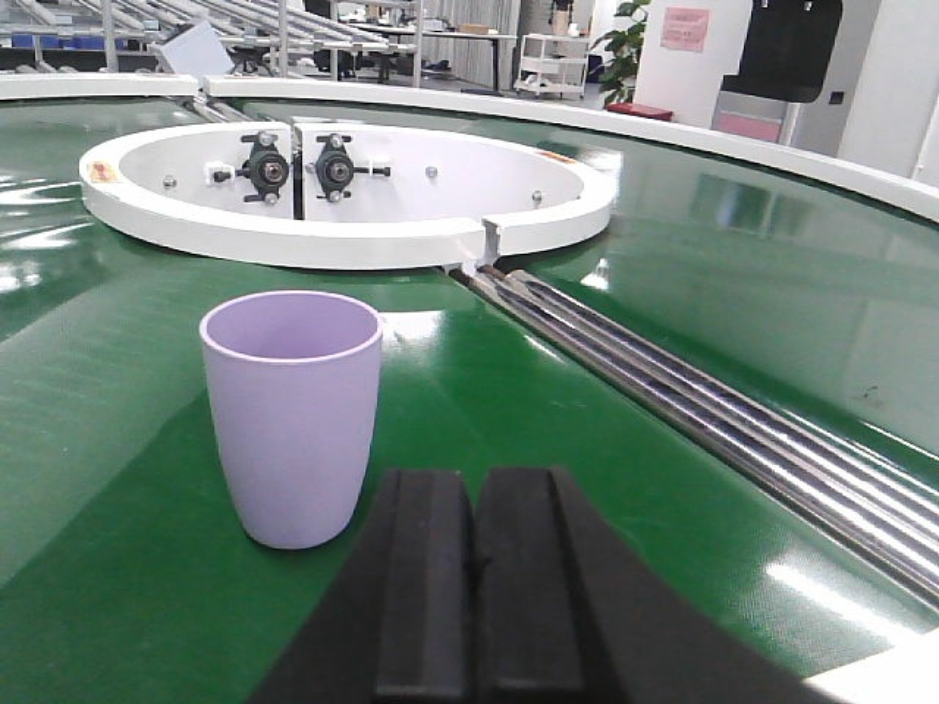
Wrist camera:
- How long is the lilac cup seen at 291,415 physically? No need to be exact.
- About 12 cm
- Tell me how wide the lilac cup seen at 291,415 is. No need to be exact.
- About 7 cm
